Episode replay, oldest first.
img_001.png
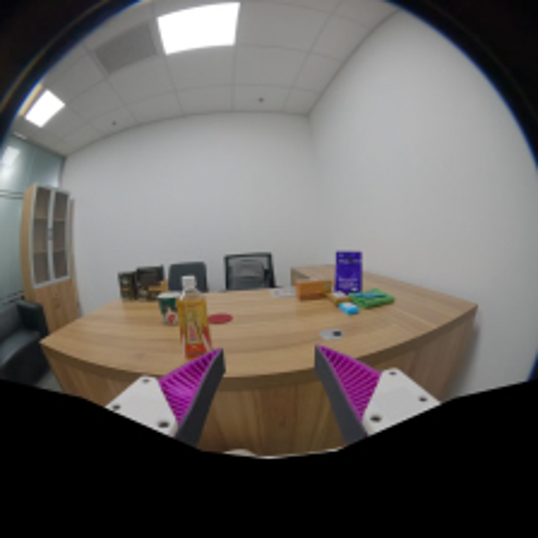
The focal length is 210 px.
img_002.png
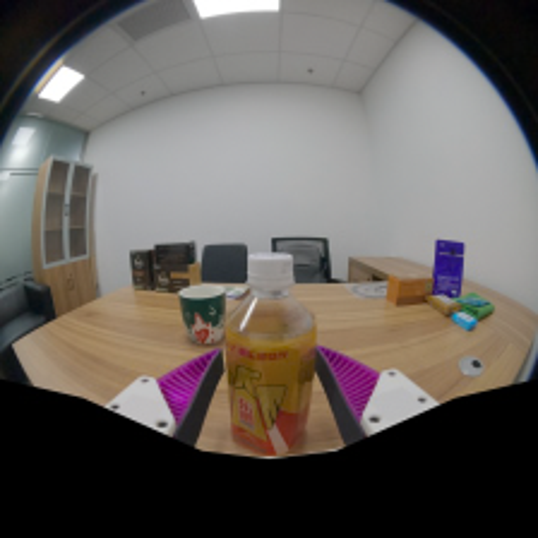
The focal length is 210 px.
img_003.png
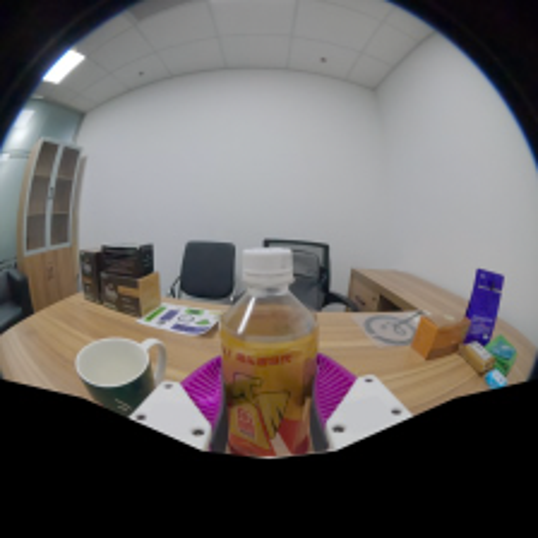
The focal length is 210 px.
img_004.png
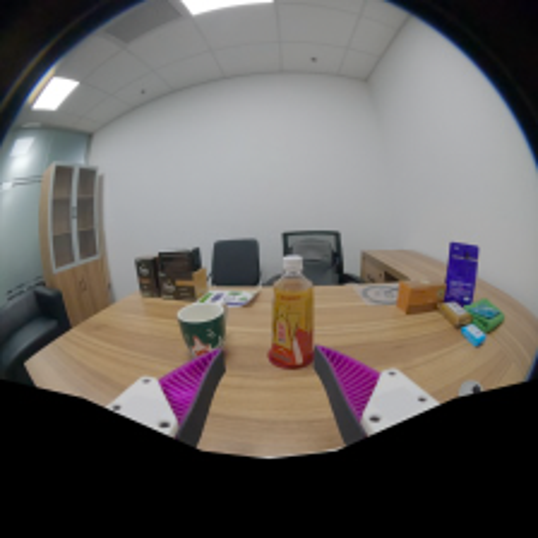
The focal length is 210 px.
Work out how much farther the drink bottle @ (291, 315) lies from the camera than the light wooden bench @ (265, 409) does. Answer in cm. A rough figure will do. Around 7 cm
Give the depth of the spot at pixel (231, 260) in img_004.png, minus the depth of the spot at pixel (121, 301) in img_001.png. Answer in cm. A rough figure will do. 80 cm
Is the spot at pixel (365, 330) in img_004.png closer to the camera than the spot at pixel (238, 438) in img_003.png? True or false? False
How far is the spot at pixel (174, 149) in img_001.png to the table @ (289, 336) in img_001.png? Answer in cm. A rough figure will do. Around 246 cm
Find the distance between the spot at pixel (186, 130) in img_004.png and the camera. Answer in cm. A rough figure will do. Around 172 cm
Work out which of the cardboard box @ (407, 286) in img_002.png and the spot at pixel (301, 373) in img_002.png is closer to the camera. The spot at pixel (301, 373) in img_002.png
